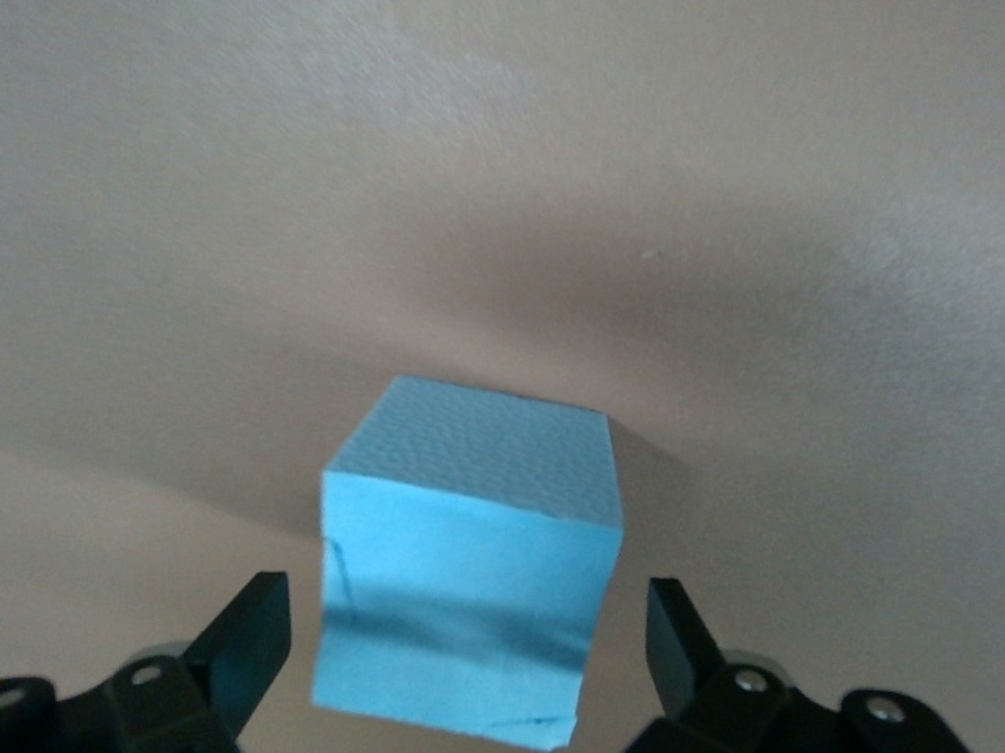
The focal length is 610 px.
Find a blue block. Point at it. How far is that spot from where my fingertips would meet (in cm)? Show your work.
Where the fingertips would meet: pixel (469, 613), depth ~ 16.4 cm
Blue block: pixel (473, 502), depth ~ 11.9 cm
Ahead = object depth - fingertip depth = 11.9 - 16.4 = -4.5 cm
Right of the fingertips ~ 0.4 cm
Down from the fingertips ~ -3.9 cm
Total distance = sqrt(ahead**2 + right**2 + down**2) = sqrt((-4.5)**2 + 0.4**2 + (-3.9)**2) = 6.0 cm
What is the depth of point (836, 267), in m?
0.146
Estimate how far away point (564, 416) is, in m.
0.158
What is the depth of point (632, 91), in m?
0.138
